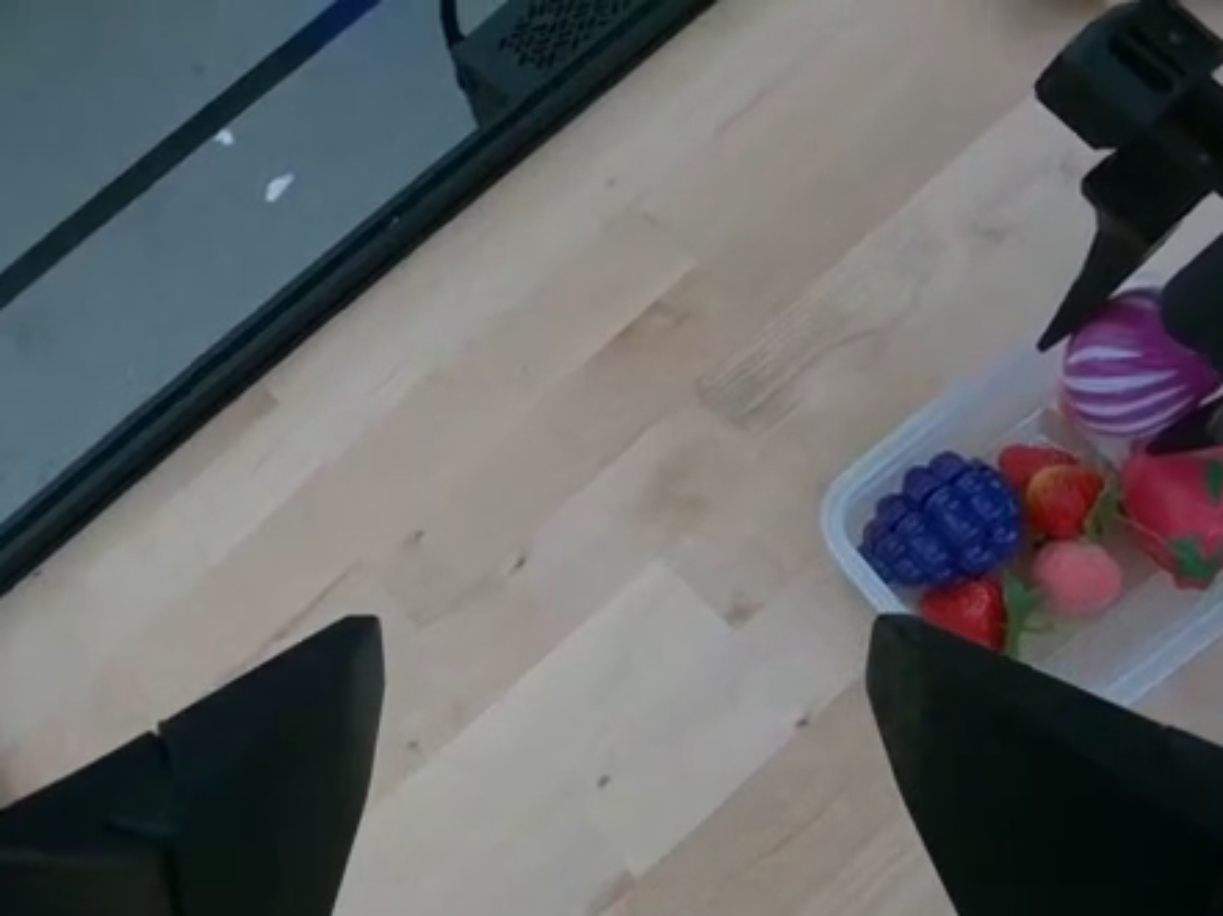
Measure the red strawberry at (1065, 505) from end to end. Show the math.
Real size ~ 2.7 cm
Edges: (1065, 466), (1065, 538)
Size in pixels = 538 - 466 = 72 px
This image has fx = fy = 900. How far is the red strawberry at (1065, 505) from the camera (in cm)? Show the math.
Depth = focal length * real size / size in pixels = 900 * 2.7 / 72 = 33.8 cm
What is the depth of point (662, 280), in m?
0.438
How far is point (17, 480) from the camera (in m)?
1.482
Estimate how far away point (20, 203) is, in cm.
167.4
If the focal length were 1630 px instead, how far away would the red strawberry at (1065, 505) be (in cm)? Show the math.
Depth = focal length * real size / size in pixels = 1630 * 2.7 / 72 = 61.1 cm
